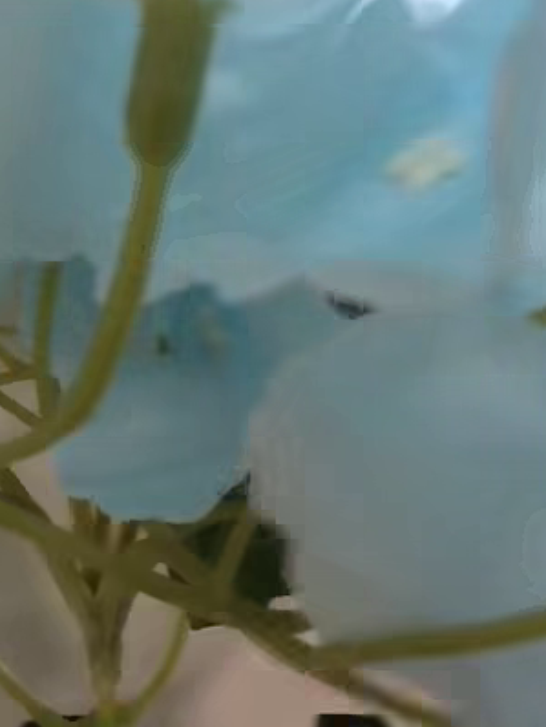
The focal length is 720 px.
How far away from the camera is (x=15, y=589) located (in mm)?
107

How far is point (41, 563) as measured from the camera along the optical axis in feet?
0.35

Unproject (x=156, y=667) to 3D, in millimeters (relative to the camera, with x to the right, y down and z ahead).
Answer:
(-19, 49, 114)

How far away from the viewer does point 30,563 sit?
0.11 m

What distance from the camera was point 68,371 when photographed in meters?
0.10

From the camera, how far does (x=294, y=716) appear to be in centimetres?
12.0

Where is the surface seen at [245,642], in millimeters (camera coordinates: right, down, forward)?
(-5, 47, 118)

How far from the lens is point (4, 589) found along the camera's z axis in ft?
0.35

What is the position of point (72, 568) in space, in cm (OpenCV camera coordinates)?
(-3.1, 3.2, 10.9)

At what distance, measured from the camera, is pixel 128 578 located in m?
0.11

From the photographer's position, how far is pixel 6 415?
0.10 m

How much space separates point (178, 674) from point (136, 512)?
0.102 feet

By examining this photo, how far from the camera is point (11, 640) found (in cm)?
10.8
